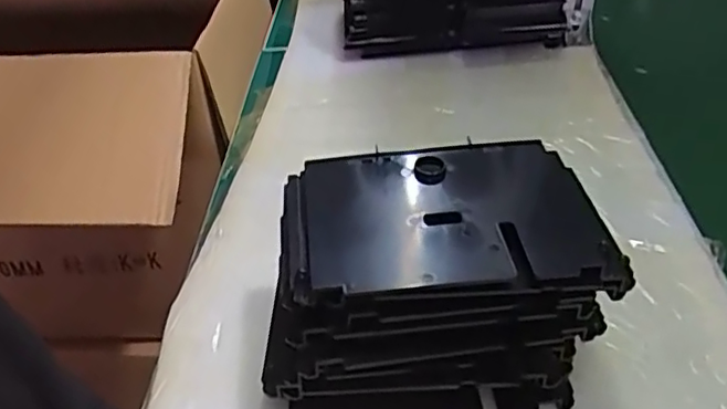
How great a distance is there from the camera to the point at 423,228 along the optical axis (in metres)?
0.404

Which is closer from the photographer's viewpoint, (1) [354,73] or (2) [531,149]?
(2) [531,149]

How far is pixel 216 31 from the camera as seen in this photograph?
106.2 cm

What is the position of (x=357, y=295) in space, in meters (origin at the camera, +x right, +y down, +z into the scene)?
(-0.003, 0.049, 0.363)

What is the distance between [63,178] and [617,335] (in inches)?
21.89

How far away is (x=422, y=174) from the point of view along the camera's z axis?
1.437 feet

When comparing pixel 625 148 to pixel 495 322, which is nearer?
pixel 495 322

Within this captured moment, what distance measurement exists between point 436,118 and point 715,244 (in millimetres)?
330

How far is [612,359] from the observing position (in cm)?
46.6

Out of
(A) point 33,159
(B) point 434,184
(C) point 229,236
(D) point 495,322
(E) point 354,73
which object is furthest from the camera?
(E) point 354,73

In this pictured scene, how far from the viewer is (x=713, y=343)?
46.7 cm

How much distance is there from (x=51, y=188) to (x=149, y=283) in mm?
192

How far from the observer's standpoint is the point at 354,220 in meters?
0.415

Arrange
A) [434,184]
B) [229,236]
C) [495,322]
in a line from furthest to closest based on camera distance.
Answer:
[229,236] > [434,184] > [495,322]

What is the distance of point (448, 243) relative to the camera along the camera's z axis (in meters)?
0.398

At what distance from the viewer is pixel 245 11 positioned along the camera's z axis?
1044mm

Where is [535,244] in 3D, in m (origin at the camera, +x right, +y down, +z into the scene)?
(0.099, 0.023, 0.389)

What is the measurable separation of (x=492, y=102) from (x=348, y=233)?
39.6 centimetres

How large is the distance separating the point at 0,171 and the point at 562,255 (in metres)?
0.587

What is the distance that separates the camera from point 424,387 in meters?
0.407

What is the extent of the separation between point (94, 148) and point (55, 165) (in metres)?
0.046

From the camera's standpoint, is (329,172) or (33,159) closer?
(329,172)

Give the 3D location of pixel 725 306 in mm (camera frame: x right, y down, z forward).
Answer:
(268, 76, 498)
